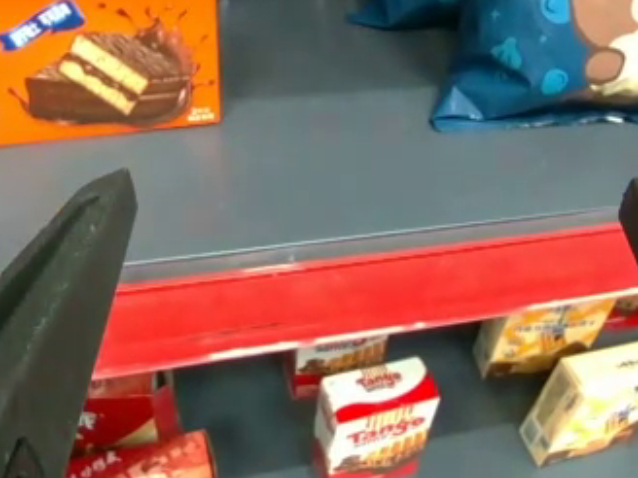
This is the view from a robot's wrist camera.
What depth would a depth sensor at the camera report for the surface at column 265, row 92? In centimetres, please. Roughly is fine. Answer in JSON.
=> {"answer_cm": 40}
Given the surface at column 236, row 379 and the surface at column 4, row 189, return the one closer to the camera. Answer in JSON.
=> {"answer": "surface at column 4, row 189"}
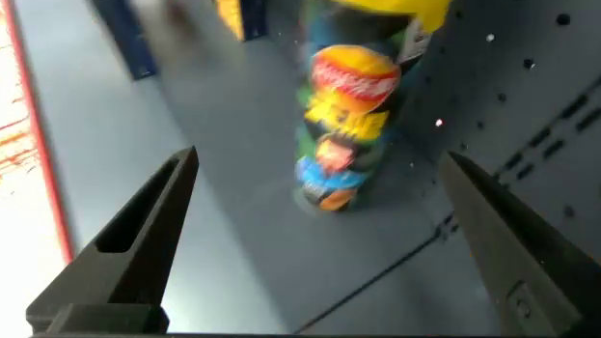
What depth would a depth sensor at the camera report for the can near column 343, row 130? In centimetres, please. Roughly is fine. Answer in JSON.
=> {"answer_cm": 20}
Given the surface at column 311, row 110 and the surface at column 435, row 120, return the one closer to the camera. Answer in JSON.
=> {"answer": "surface at column 311, row 110"}
